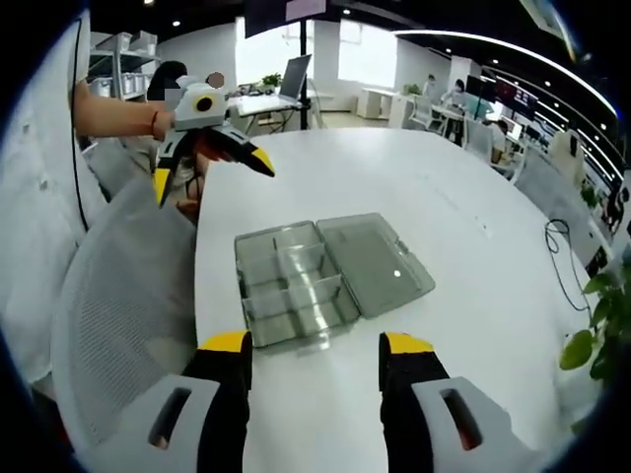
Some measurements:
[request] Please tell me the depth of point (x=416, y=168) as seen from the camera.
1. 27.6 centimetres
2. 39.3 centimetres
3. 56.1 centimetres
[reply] 3.
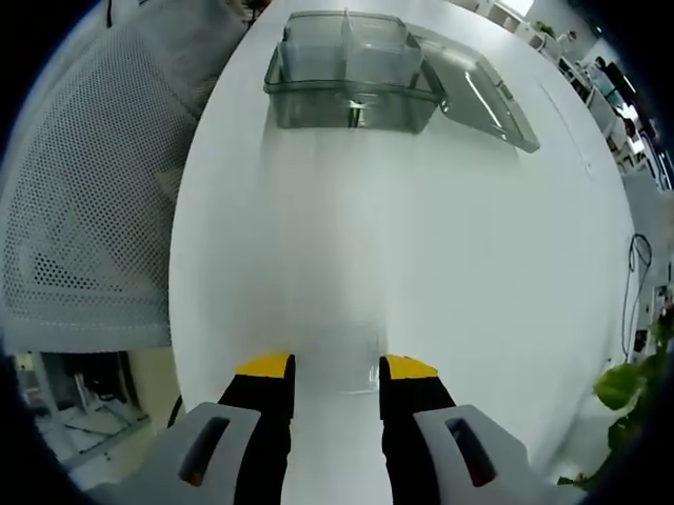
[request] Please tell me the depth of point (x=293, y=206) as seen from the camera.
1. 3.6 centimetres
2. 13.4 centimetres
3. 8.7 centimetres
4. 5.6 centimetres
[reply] 2.
